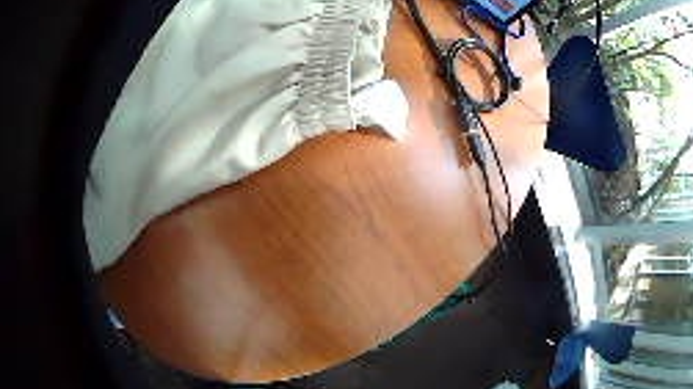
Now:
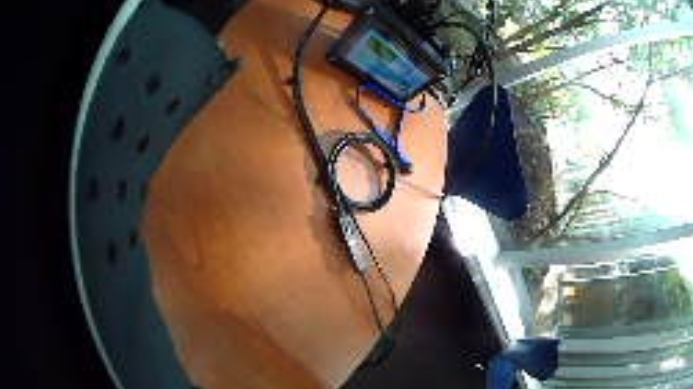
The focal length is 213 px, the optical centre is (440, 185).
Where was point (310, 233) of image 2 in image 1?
[431, 120]
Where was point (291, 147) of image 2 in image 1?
[409, 43]
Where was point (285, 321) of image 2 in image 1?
[393, 207]
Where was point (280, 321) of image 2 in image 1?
[387, 206]
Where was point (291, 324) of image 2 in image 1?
[399, 212]
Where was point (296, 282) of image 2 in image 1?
[412, 165]
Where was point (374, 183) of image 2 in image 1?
[487, 91]
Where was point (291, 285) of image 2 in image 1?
[406, 167]
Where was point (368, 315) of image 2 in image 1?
[480, 223]
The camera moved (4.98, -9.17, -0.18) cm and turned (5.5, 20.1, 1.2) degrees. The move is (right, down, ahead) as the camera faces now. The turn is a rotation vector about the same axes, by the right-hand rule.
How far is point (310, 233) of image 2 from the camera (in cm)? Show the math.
In image 1: (431, 120)
Lens distortion: too large to triangulate
Estimated depth ~ 18.7 cm
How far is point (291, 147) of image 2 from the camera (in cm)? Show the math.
In image 1: (409, 43)
Lens distortion: too large to triangulate
Estimated depth ~ 18.8 cm
